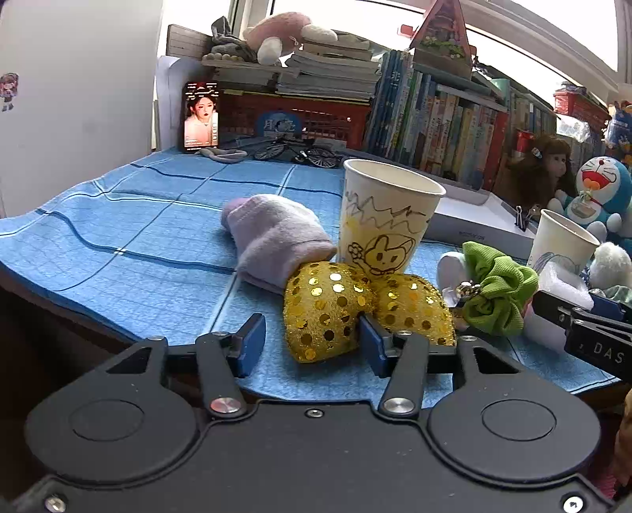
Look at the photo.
How far back from the lens is the green scrunchie located at 498,288 (cm)?

18.0 centimetres.

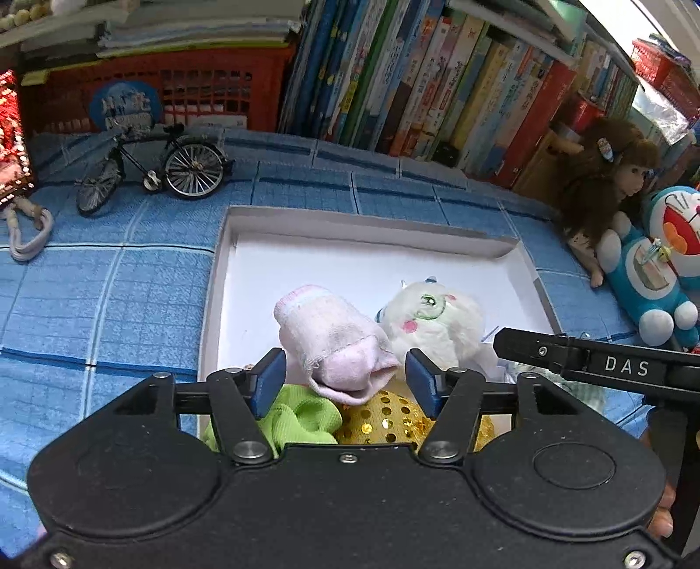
How far back from the lens is the white plush toy located at 438,324 (cm)?

22.3 centimetres.

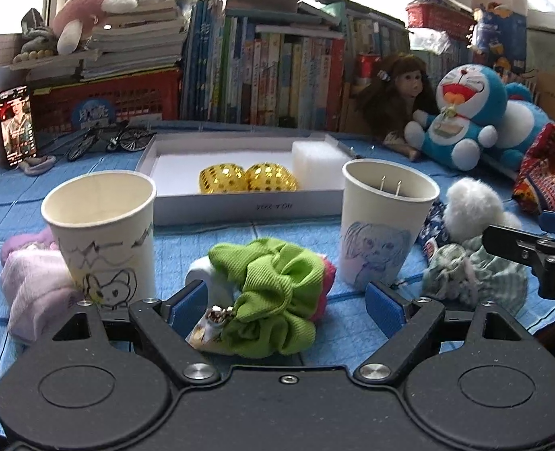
How far back from the lens is the drawn-on cup located at 385,228 (cm)?

20.0 centimetres.

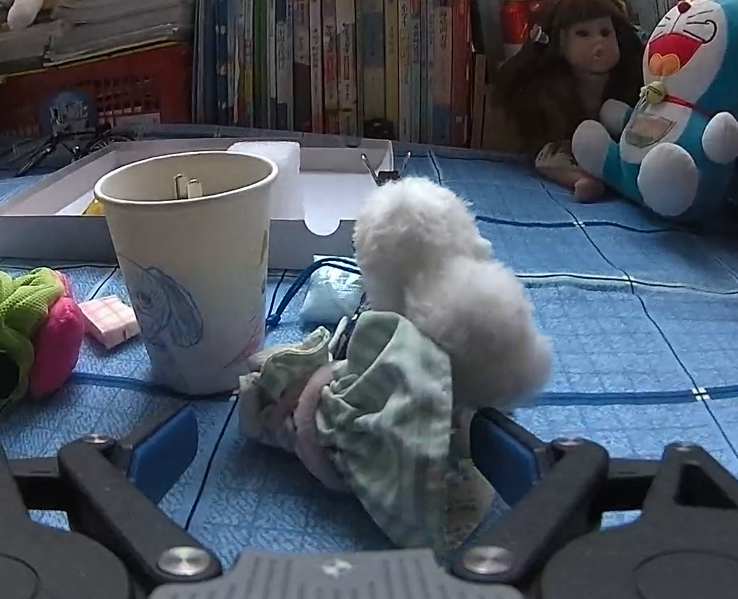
How far back from the lens is the white fluffy toy located at 449,288 (cm)?

15.1 centimetres.

